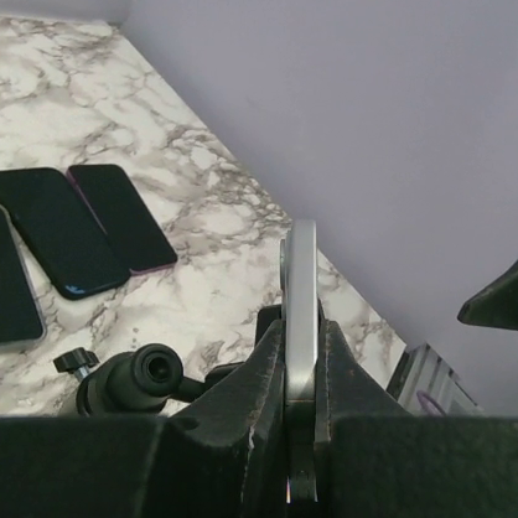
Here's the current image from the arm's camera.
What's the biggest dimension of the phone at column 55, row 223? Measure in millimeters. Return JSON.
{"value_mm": 151}
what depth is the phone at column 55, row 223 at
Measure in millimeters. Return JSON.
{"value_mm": 474}
